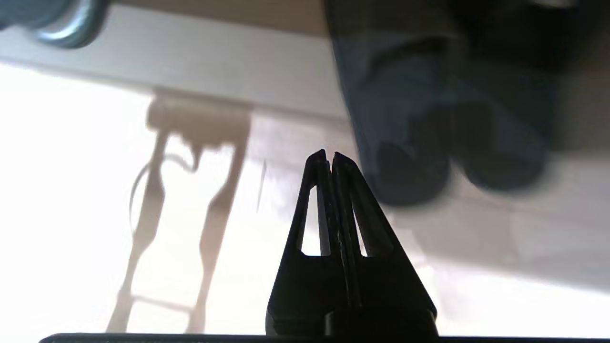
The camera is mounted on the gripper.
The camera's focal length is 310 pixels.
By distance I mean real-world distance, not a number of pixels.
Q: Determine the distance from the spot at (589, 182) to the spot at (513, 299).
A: 16.4 centimeters.
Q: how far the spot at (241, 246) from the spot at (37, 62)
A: 29.3 centimeters.
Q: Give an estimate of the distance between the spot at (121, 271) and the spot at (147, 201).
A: 9.6 centimeters.
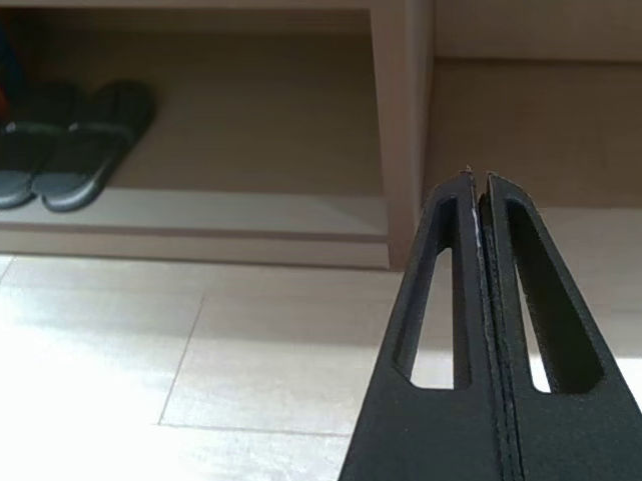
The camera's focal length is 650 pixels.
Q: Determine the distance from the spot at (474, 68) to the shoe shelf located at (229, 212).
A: 57.2 centimeters.
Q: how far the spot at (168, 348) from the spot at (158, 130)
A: 37.6 centimeters.
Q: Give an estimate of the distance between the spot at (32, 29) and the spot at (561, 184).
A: 98.5 centimeters.
